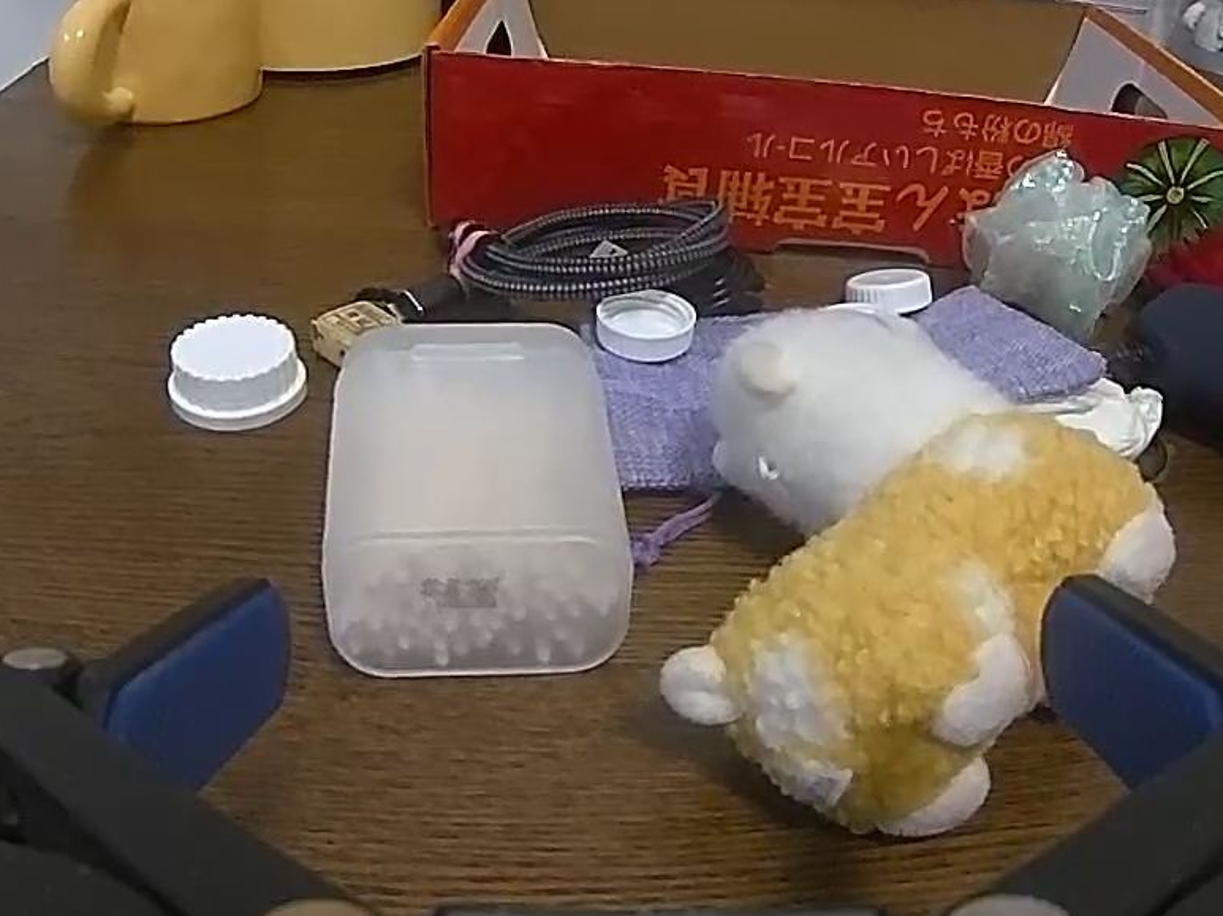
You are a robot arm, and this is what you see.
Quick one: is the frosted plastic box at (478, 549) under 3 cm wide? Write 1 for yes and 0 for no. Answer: 0
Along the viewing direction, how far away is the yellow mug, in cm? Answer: 51.7 cm, roughly.
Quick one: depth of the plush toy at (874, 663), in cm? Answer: Maybe 19.0 cm.
